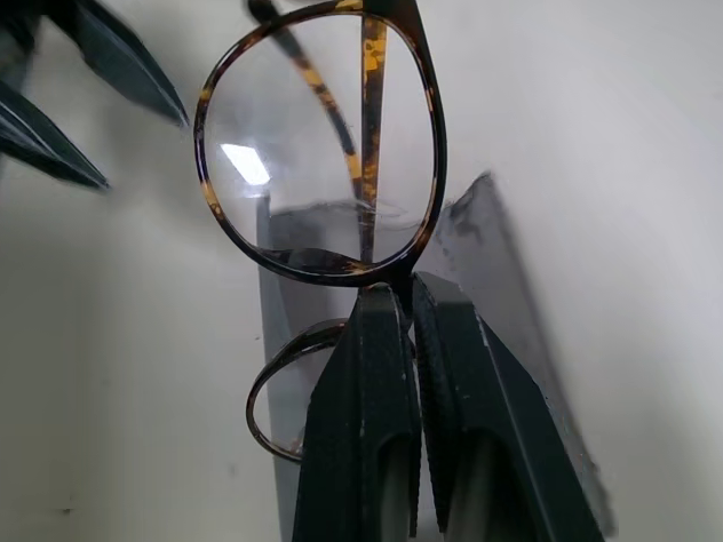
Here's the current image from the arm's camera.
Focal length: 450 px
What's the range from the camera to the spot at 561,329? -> Around 213 millimetres
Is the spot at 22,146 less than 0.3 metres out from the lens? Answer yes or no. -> Yes
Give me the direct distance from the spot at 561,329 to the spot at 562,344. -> Around 8 millimetres
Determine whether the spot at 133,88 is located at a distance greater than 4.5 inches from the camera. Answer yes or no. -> Yes
